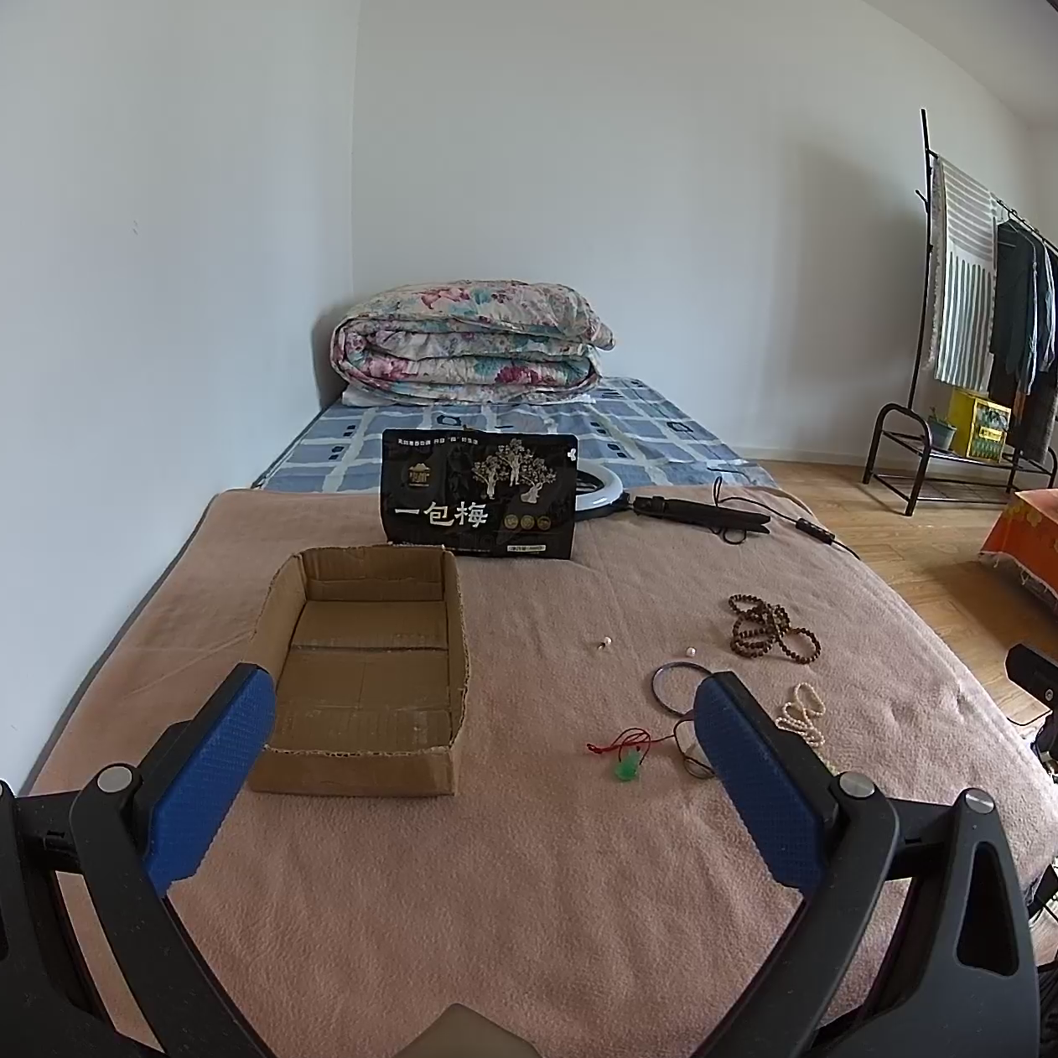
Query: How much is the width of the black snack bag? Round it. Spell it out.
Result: fifteen centimetres
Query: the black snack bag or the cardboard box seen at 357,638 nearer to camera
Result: the cardboard box
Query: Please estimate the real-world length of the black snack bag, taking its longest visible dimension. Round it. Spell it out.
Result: twenty-four centimetres
